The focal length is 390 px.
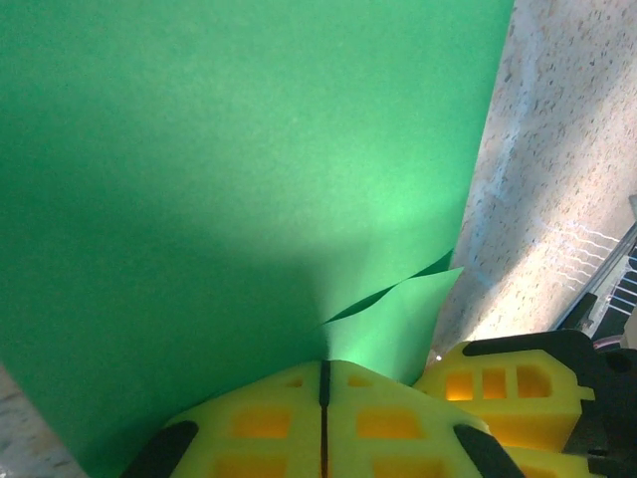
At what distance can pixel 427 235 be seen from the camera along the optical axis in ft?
0.338

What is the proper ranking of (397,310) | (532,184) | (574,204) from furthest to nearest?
1. (574,204)
2. (532,184)
3. (397,310)

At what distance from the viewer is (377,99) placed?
0.225 ft

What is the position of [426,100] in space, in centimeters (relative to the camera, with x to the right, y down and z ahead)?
(2.2, -2.8, 7.9)

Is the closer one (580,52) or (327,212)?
(327,212)

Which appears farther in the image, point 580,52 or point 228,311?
point 580,52

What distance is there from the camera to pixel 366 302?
95mm

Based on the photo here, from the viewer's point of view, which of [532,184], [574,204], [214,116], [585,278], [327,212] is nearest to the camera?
[214,116]

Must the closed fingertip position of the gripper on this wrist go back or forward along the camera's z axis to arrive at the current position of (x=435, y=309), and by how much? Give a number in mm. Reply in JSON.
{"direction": "forward", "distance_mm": 33}

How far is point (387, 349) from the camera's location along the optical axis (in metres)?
0.114

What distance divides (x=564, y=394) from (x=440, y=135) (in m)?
0.082

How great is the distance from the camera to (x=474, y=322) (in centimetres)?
16.8

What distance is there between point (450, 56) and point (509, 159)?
0.056 m

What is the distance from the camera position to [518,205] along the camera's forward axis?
0.145 metres

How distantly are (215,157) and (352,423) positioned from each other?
4.7 centimetres

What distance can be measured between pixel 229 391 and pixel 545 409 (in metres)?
0.090

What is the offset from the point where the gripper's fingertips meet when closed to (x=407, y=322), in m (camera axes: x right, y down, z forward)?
(0.025, -0.009, 0.022)

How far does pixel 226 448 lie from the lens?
2.21 inches

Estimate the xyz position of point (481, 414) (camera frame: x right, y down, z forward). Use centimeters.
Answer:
(5.0, 5.4, 11.7)

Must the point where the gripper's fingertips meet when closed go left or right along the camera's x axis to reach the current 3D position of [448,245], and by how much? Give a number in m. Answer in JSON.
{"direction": "right", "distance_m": 0.037}

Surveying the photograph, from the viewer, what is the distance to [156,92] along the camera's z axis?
44 mm

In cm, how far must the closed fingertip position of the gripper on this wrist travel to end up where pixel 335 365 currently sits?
1.1

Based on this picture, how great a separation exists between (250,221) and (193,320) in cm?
1.8

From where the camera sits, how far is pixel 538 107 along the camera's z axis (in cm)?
12.1

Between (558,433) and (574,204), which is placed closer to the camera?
(558,433)

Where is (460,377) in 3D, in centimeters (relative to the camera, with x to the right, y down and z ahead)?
(4.8, 4.8, 13.2)

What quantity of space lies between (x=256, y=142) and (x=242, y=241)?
0.051 ft
